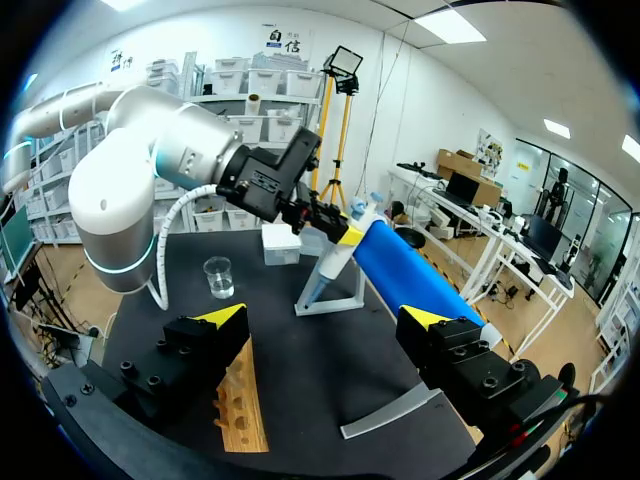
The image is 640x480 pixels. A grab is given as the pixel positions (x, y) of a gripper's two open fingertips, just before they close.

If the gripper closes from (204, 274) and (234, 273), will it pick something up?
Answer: Yes

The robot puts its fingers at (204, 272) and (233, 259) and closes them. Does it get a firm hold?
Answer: No

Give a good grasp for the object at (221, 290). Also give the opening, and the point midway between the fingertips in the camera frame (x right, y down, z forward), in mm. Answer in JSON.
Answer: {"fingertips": [[202, 278], [236, 271]], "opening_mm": 86, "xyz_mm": [-245, 94, 442]}

